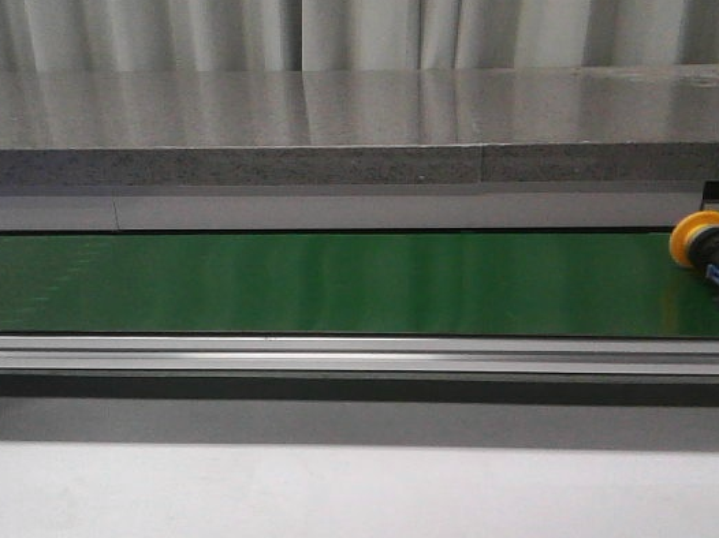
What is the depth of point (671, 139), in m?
0.634
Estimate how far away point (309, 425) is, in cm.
39.6
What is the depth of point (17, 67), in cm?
132.8
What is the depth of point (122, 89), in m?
1.301
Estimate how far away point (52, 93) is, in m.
1.281
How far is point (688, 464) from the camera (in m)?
0.357
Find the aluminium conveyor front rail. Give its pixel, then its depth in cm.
(159, 355), 36.9 cm
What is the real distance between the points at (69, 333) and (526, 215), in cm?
46.0
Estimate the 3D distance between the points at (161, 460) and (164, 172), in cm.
37.4
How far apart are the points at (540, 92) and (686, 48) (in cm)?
27.8
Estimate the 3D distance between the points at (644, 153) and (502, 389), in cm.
33.8
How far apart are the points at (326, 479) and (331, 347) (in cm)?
7.0
